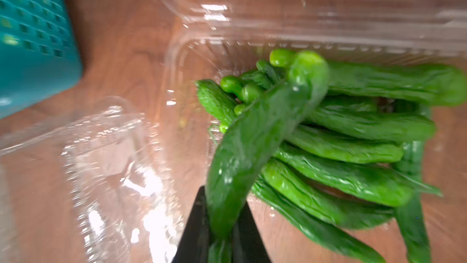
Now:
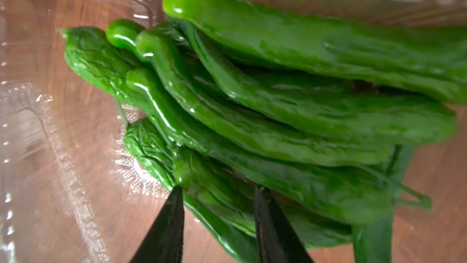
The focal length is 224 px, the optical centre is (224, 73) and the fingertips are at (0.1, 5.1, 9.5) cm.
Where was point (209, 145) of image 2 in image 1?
[286, 153]
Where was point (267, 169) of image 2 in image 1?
[327, 168]
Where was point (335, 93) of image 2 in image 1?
[364, 110]
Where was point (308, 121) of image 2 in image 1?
[351, 127]
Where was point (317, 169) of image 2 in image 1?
[359, 166]
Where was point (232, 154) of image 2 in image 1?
[303, 158]
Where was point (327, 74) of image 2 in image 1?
[359, 94]
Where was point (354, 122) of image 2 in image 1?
[378, 127]
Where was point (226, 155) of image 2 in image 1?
[299, 160]
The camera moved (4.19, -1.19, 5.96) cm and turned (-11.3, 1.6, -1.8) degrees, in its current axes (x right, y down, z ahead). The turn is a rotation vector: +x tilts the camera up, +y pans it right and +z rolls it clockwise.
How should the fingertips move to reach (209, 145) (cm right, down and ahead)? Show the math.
Same point in image 1: (286, 153)
Lens distortion: small
Without the rotation = (286, 153) rotated by (11.3, -1.6, 1.8) degrees = (275, 107)
Parallax in x = 275 - 209 = 66 px
Pixels from centre = 275 - 224 = 51 px
Depth = (focal length * move right - pixels from centre * move ahead) / parallax = (224 * 4.19 - 51 * 5.96) / 66 = (938.56 - 303.96) / 66 = 634.6 / 66 = 9.6 cm
Right of the camera ≈ -0.7 cm
Down from the camera ≈ 2.9 cm
From the fingertips = (right, down, depth) - fingertips = (-0.7, 2.9, 9.6) - (0.1, 5.1, 9.5) = (-0.8, -2.2, 0.1) cm
Between the fingers? no
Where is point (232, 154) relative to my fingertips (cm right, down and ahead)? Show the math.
Same point in image 1: (303, 158)
Lens distortion: small
Without the rotation = (303, 158) rotated by (11.3, -1.6, 1.8) degrees = (290, 112)
Parallax in x = 290 - 232 = 58 px
Pixels from centre = 290 - 224 = 66 px
Depth = (focal length * move right - pixels from centre * move ahead) / parallax = (224 * 4.19 - 66 * 5.96) / 58 = (938.56 - 393.36) / 58 = 545.2 / 58 = 9.4 cm
Right of the camera ≈ 0.3 cm
Down from the camera ≈ 3.2 cm
From the fingertips = (right, down, depth) - fingertips = (0.3, 3.2, 9.4) - (0.1, 5.1, 9.5) = (0.2, -1.9, -0.1) cm
Between the fingers? maybe
